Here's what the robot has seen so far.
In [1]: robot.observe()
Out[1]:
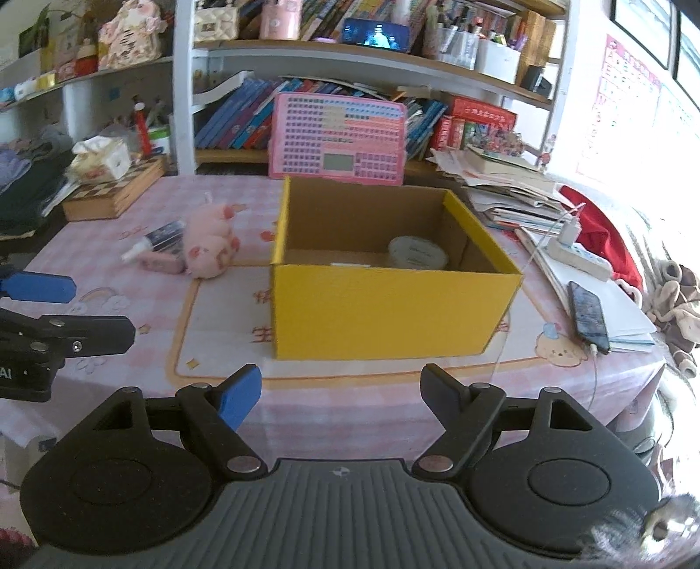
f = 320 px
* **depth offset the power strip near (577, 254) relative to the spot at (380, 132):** -0.172 meters
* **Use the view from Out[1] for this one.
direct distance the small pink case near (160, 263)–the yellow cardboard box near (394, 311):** 0.319 meters
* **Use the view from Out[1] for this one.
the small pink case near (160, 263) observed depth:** 0.401 meters
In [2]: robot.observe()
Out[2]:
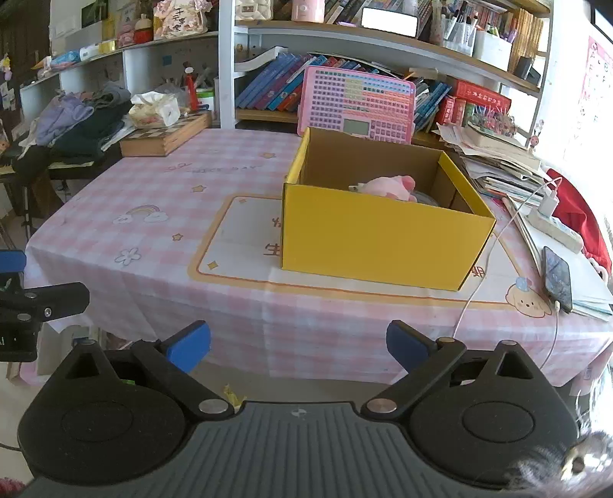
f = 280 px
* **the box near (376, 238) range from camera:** 0.298 meters
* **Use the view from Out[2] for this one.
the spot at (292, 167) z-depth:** 0.303 meters
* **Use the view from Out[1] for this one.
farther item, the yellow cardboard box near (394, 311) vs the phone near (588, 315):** the phone
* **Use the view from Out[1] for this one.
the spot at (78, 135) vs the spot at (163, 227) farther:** the spot at (78, 135)
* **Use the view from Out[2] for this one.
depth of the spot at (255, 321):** 0.328 meters
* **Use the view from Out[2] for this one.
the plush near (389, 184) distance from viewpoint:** 0.342 meters
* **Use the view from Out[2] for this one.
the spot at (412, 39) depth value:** 0.537 meters
